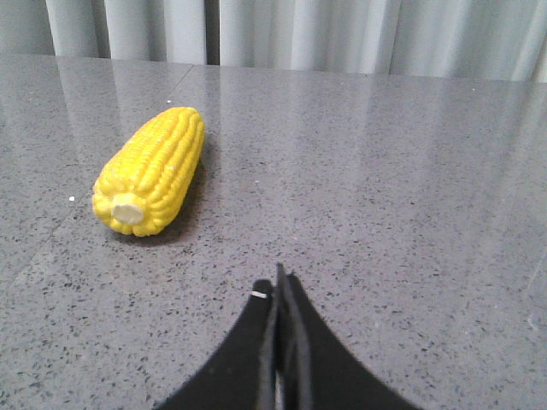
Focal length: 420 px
Q1. Find: distance between gripper tips and the corn.
(A) 0.308 m (B) 0.145 m (C) 0.068 m (D) 0.032 m
A1. (B) 0.145 m

